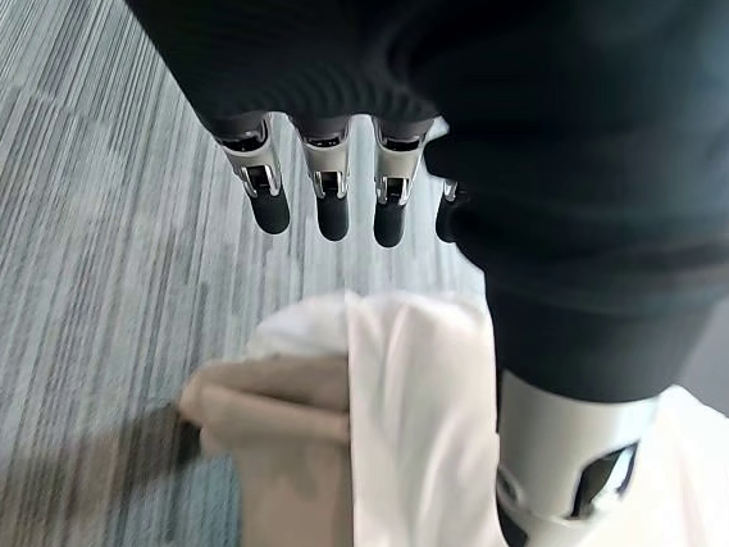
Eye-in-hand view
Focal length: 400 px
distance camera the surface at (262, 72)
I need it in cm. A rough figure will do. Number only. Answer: 8
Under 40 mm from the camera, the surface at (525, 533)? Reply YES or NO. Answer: NO
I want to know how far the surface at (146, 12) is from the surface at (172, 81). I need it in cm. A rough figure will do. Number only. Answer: 72
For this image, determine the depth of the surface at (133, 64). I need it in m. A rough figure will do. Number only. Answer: 0.65
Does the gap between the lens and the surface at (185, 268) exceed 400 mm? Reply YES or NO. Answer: YES
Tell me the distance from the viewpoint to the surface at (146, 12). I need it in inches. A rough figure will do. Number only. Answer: 3
